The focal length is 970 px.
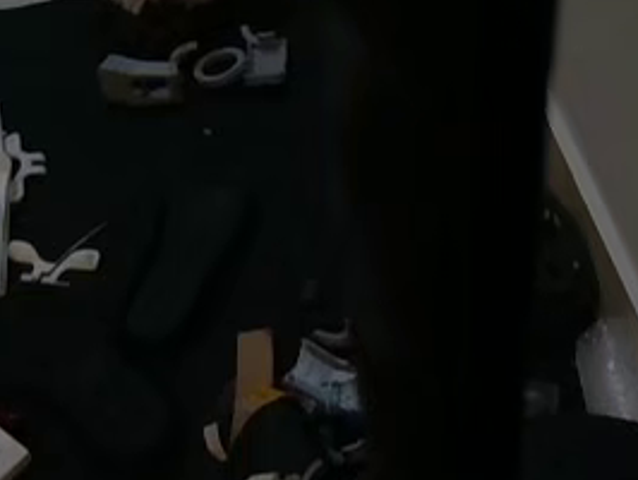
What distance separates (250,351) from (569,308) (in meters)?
0.27

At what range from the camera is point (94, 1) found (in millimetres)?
1177

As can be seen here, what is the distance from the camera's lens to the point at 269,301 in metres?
0.86

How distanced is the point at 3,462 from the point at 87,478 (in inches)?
2.49

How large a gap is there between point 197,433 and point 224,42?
18.48 inches

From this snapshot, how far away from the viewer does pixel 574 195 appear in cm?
80.6

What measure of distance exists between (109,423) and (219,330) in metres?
0.12

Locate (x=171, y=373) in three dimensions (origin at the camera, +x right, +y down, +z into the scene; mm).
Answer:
(-119, 110, 827)

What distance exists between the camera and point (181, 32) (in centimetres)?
108.6

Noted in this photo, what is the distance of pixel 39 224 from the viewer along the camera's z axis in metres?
0.96

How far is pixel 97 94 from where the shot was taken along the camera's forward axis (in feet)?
3.51

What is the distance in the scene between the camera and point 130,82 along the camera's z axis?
1037 mm

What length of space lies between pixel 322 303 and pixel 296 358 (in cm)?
6.1

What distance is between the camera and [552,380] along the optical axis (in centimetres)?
75.3

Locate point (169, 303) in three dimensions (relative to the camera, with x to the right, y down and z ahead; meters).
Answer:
(-0.123, 0.054, 0.850)

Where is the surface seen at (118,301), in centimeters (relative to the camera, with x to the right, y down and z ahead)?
(-17.0, 5.4, 88.1)

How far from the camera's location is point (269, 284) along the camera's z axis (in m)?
0.87
